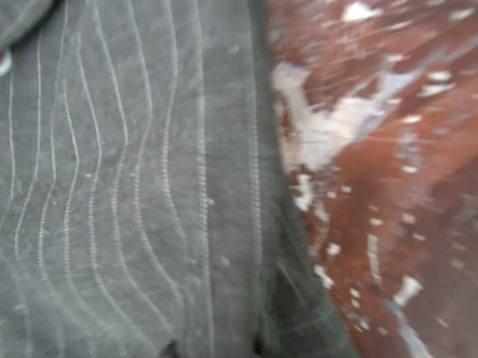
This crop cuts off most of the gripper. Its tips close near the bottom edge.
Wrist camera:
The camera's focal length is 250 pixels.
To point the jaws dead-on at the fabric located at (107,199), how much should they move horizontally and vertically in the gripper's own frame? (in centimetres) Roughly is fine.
5 centimetres to the left, 5 centimetres up
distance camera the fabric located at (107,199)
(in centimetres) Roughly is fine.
10 centimetres
